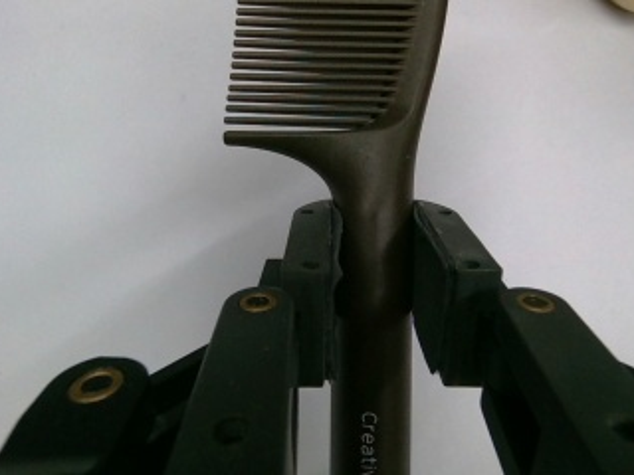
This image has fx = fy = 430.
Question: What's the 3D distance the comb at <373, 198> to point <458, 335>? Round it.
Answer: 3 cm

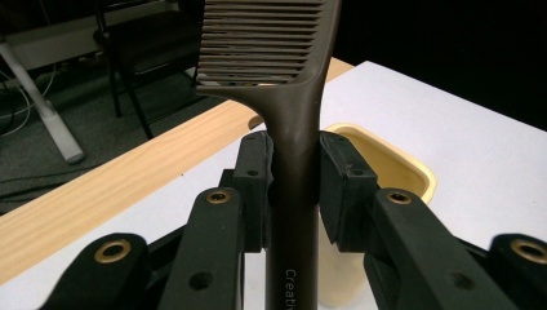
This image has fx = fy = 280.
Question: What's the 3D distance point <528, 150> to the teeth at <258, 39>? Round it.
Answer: 43 cm

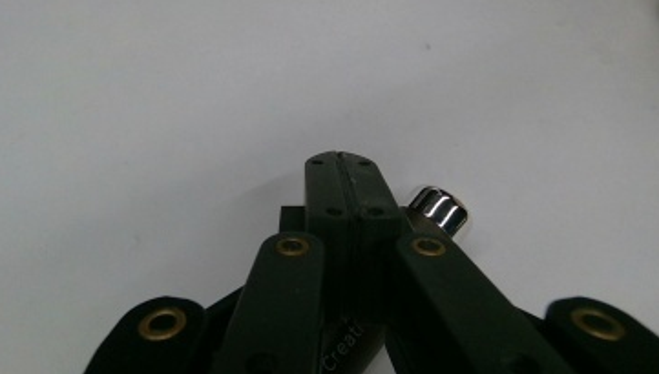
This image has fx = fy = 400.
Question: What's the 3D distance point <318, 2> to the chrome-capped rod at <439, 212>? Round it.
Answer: 11 cm

